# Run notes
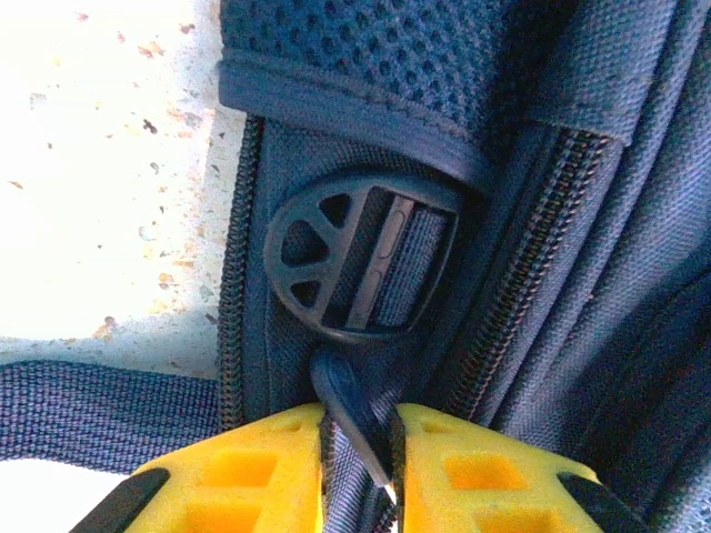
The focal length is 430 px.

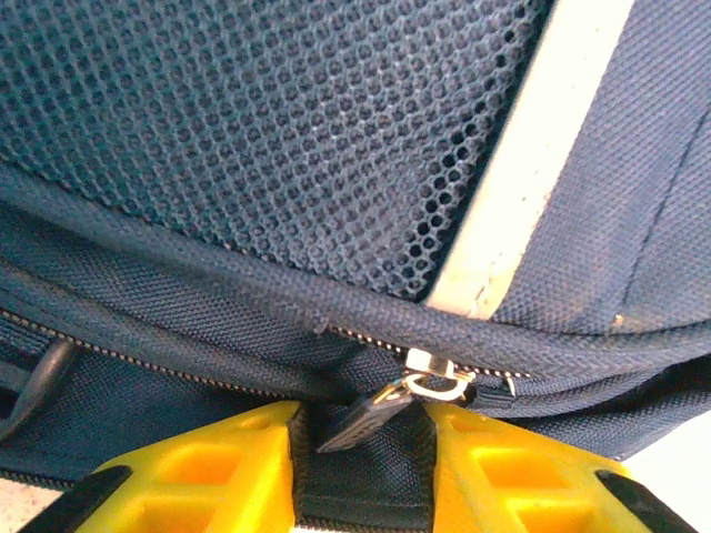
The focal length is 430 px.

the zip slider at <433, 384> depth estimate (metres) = 0.072
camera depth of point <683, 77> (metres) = 0.057
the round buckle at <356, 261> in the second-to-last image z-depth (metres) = 0.079
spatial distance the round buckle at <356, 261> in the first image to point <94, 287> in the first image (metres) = 0.054
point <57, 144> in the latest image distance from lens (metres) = 0.056
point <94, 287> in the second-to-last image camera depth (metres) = 0.088
